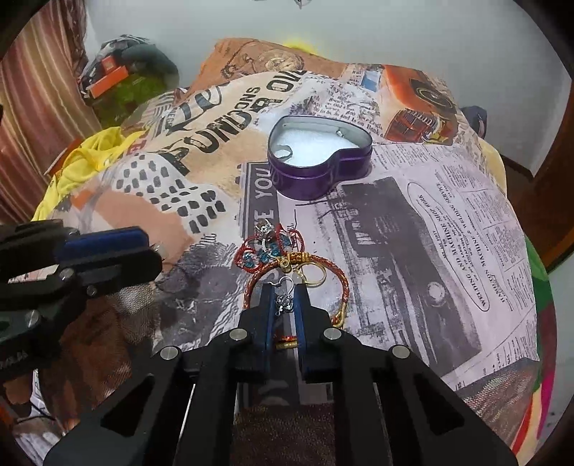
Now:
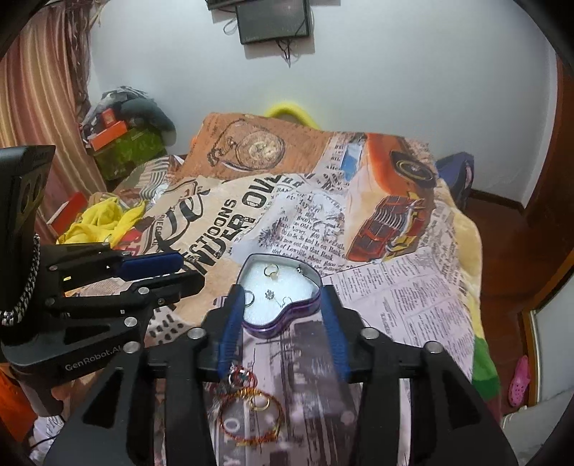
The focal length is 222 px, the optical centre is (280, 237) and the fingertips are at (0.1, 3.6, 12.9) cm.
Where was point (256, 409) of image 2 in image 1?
[307, 284]
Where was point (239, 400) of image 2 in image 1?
[280, 272]
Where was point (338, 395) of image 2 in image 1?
[419, 258]
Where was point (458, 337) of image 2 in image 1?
[511, 227]
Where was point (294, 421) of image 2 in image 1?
[367, 296]
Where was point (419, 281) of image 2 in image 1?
[464, 166]
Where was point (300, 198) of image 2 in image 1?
[331, 83]
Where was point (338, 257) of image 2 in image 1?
[377, 135]
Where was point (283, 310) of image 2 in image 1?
[332, 155]
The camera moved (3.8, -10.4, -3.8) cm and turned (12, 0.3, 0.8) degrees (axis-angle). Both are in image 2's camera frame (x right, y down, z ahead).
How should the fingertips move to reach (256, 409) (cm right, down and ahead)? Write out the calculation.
Same point in image 1: (307, 284)
Lens distortion: too large to triangulate
Estimated depth ≈ 15.8 cm
Right of the camera ≈ -2.2 cm
Down from the camera ≈ 15.9 cm
Offset = (right, down, depth) − fingertips = (-2.2, 15.9, 15.8) − (0.1, 3.6, 12.9) = (-2.3, 12.3, 2.9) cm
Is that point where the fingertips would close? no
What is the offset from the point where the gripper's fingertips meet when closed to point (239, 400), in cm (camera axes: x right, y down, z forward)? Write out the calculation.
Same point in image 1: (280, 272)
Lens distortion: too large to triangulate
Estimated depth ≈ 16.7 cm
Right of the camera ≈ -3.9 cm
Down from the camera ≈ 15.6 cm
Offset = (right, down, depth) − fingertips = (-3.9, 15.6, 16.7) − (0.1, 3.6, 12.9) = (-4.0, 12.0, 3.8) cm
Is that point where the fingertips would close? no
